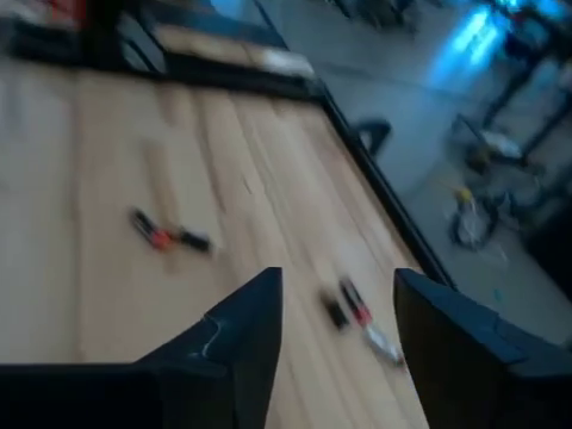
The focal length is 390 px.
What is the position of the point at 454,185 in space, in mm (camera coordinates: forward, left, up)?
(2458, -1085, 188)

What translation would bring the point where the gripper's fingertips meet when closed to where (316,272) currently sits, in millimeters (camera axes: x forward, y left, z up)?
(318, -20, -45)

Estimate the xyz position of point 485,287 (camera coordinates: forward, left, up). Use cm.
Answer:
(186.1, -97.8, -35.9)

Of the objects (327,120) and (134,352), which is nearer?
(134,352)

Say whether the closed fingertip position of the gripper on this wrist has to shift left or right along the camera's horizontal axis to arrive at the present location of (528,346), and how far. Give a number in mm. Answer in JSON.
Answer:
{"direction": "right", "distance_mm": 25}

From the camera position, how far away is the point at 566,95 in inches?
98.05

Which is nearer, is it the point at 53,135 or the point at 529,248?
the point at 53,135

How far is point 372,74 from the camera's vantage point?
328.4 centimetres

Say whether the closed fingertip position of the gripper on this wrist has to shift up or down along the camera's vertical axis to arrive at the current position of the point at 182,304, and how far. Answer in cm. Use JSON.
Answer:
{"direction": "down", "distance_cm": 6.1}

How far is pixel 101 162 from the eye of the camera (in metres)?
0.427

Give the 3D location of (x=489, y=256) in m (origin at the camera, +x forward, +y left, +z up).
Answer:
(2.046, -1.094, -0.228)

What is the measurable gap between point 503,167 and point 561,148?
489 millimetres

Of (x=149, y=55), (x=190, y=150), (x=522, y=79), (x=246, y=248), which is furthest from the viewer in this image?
(x=522, y=79)

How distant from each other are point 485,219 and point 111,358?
2258mm

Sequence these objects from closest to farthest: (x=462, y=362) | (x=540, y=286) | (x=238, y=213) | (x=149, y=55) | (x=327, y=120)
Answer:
(x=462, y=362) → (x=238, y=213) → (x=149, y=55) → (x=327, y=120) → (x=540, y=286)

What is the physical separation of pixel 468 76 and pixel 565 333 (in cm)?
315.0

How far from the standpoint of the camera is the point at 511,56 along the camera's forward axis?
376.9cm

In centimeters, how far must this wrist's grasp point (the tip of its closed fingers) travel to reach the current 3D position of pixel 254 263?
30.2

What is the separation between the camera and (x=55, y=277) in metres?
0.323

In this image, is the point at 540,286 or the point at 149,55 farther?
the point at 540,286

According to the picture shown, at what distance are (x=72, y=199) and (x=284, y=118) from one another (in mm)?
350

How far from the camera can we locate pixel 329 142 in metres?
0.628

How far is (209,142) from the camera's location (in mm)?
517

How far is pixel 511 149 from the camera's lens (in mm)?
2856

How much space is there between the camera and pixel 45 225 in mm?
352

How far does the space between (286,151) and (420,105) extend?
2.966 meters

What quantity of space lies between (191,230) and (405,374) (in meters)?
0.260
